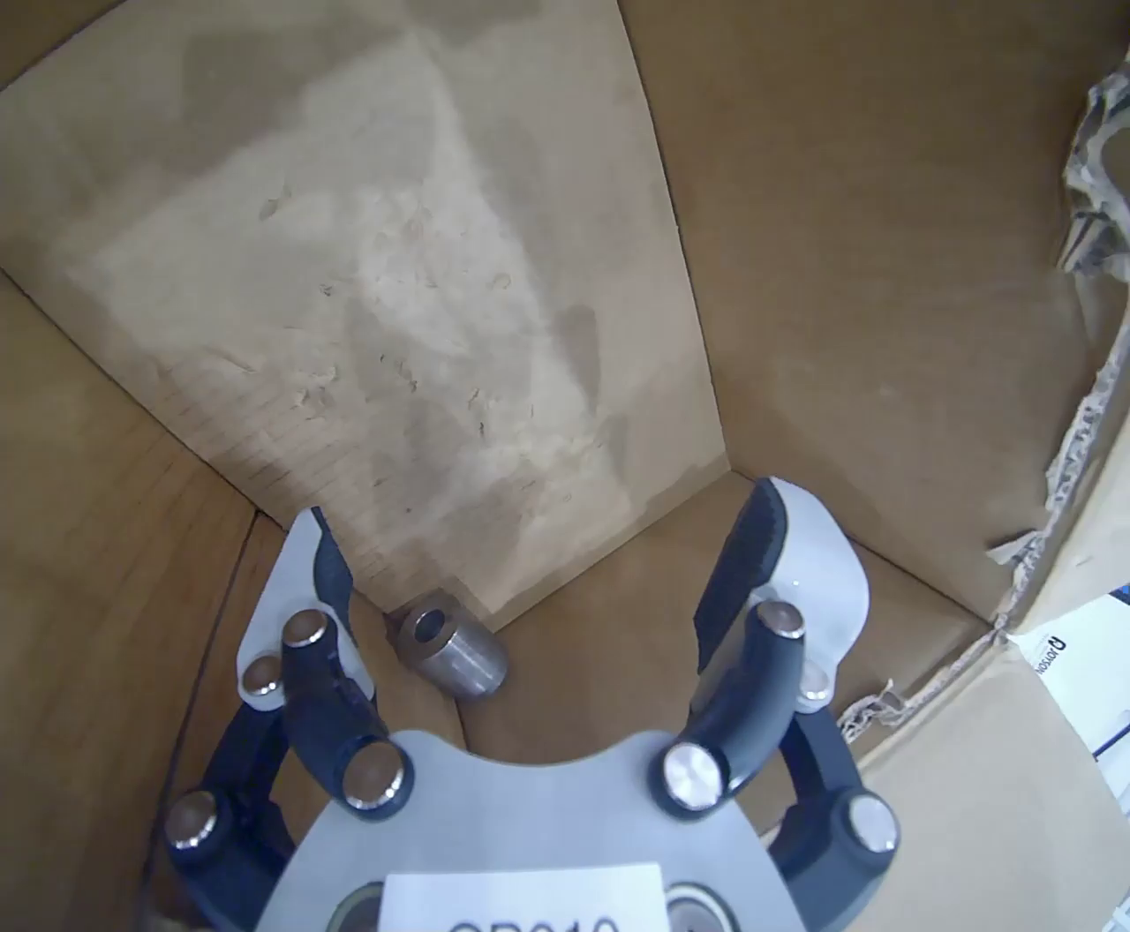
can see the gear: No
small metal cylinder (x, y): column 450, row 654
